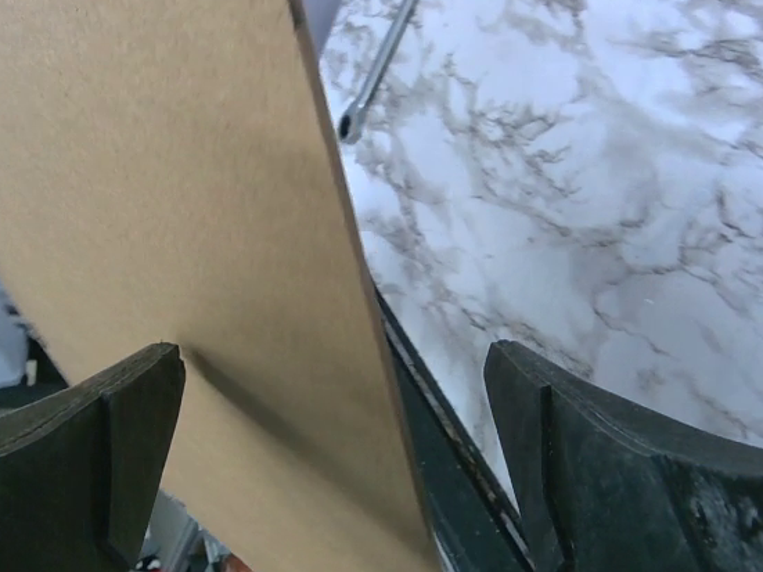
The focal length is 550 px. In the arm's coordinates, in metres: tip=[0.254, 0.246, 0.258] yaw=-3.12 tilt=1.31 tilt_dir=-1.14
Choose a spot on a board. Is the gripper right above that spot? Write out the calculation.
Board: pixel (146, 193)
Where the gripper would land: (334, 350)
Offset right in the image ≈ 0.005 m, after correcting for the viewing angle (in raw pixels, the point is left of the landing spot)
Offset up in the image ≈ 0.033 m
Image right, in the arm's axes = (cos(yaw), sin(yaw)) = (cos(-3.12), sin(-3.12)) = (-1.000, -0.022)
Image up, in the arm's axes = (-sin(yaw), cos(yaw)) = (0.022, -1.000)
Move = offset right * image right + offset up * image up = 0.005 * (-1.000, -0.022) + 0.033 * (0.022, -1.000) = (-0.004, -0.033) m
New position = tip + move = (0.254, 0.246) + (-0.004, -0.033) = (0.250, 0.213) m
Distance to move = sqrt((-0.004)^2 + (-0.033)^2) = 0.033 m
Lined up (within 0.02 m)? 0.033 >= 0.02, so no
